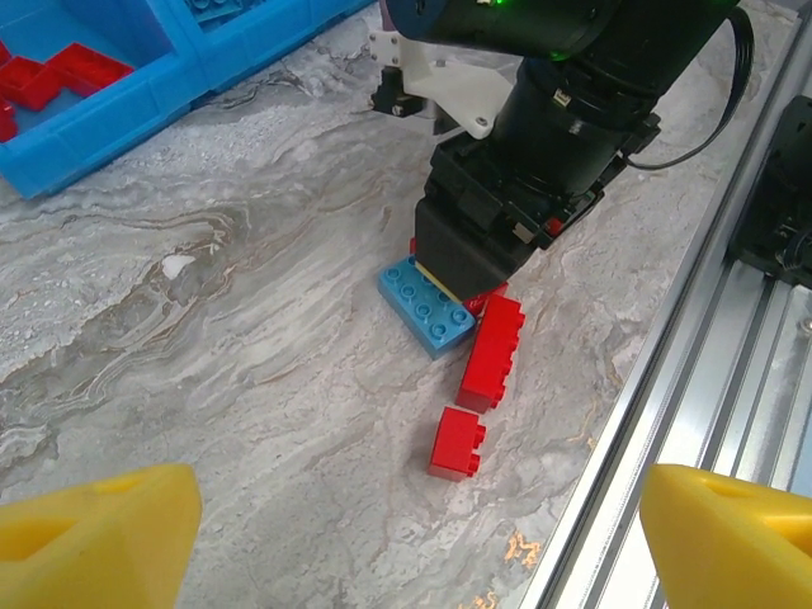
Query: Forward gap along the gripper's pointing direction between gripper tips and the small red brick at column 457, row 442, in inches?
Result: The gripper's remaining advance to be level with the small red brick at column 457, row 442 is 5.3 inches.
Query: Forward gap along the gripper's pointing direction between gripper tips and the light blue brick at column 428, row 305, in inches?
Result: The gripper's remaining advance to be level with the light blue brick at column 428, row 305 is 8.2 inches.
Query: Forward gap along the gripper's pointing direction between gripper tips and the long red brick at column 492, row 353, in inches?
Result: The gripper's remaining advance to be level with the long red brick at column 492, row 353 is 6.9 inches.
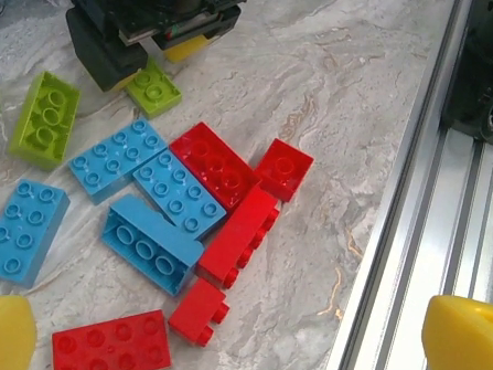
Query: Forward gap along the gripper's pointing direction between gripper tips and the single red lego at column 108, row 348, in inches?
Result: The gripper's remaining advance to be level with the single red lego at column 108, row 348 is 4.1 inches.
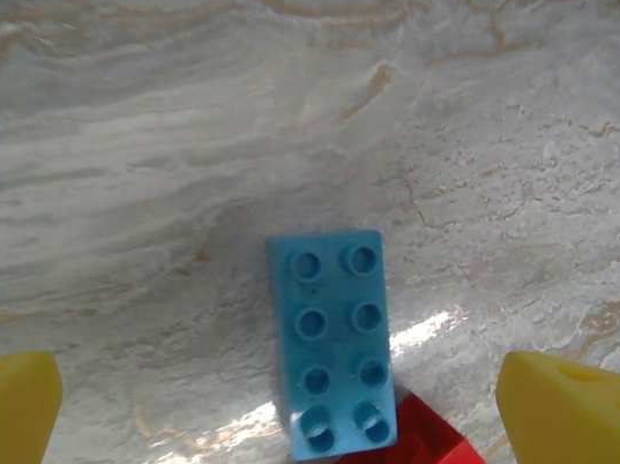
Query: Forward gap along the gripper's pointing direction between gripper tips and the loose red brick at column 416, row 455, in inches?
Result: The gripper's remaining advance to be level with the loose red brick at column 416, row 455 is 0.7 inches.
